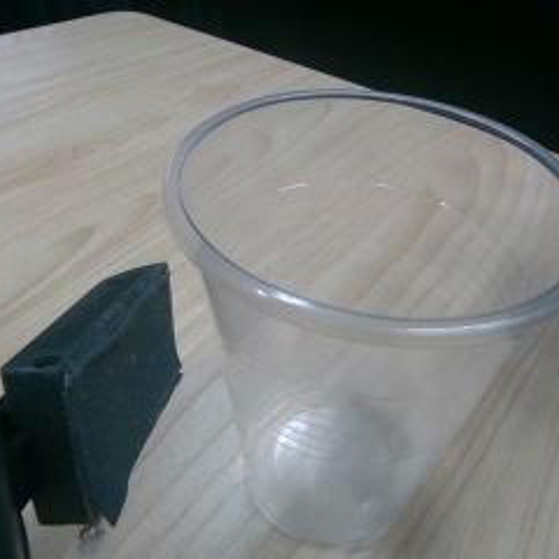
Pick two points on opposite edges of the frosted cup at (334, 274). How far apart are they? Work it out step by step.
Actual size: about 6.2 cm
Edge pixels: (180, 147), (480, 395)
Apparent size = sqrt((480 - 180)^2 + (395 - 147)^2) = 389 px
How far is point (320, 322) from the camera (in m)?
0.06
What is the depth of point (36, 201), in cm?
22.8
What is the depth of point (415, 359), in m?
0.07
